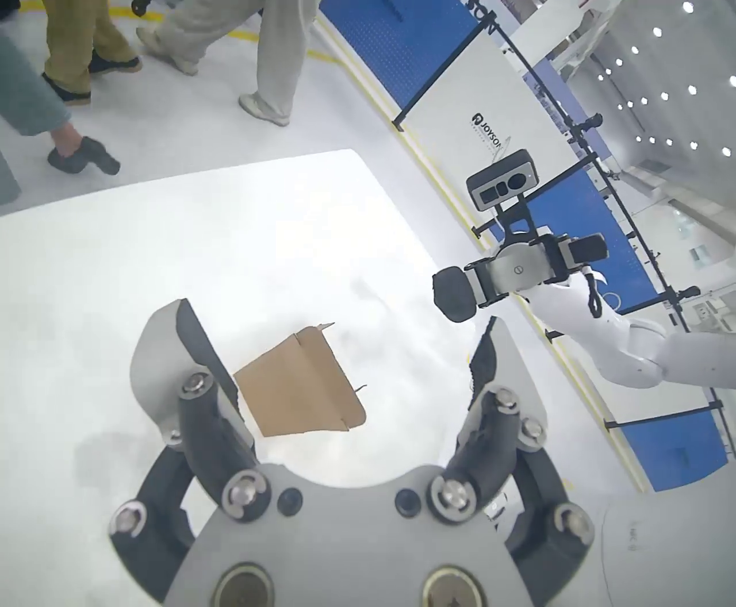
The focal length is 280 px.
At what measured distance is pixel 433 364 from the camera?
1.881 feet

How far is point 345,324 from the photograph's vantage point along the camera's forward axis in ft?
1.496

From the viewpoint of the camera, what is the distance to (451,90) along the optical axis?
2.493 metres

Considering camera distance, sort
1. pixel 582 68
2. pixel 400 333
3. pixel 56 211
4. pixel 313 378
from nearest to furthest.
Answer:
pixel 313 378 → pixel 56 211 → pixel 400 333 → pixel 582 68

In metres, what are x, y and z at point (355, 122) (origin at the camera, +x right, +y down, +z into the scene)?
(0.029, -1.587, 2.299)

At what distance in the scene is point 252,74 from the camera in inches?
65.40

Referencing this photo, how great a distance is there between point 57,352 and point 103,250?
112mm

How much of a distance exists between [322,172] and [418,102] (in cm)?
285.7

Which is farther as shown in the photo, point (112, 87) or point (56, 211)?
point (112, 87)

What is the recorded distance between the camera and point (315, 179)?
558 mm

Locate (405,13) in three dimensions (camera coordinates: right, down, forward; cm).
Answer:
(49.3, -272.4, 234.9)

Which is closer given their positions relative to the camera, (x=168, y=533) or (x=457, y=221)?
(x=168, y=533)

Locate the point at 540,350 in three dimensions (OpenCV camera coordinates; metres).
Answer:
(1.943, 0.433, 2.773)

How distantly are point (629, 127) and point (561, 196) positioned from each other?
2930mm

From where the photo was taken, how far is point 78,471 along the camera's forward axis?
0.652 feet

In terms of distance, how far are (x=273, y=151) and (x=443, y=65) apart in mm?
2086

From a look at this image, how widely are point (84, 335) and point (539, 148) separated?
3.218 meters

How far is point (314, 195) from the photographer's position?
0.533m

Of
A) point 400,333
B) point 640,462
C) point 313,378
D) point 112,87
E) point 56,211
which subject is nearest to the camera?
point 313,378

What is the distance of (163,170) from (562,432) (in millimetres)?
3319

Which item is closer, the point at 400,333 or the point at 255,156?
the point at 400,333

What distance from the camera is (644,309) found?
259.8 cm

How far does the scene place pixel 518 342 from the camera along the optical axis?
2539 millimetres
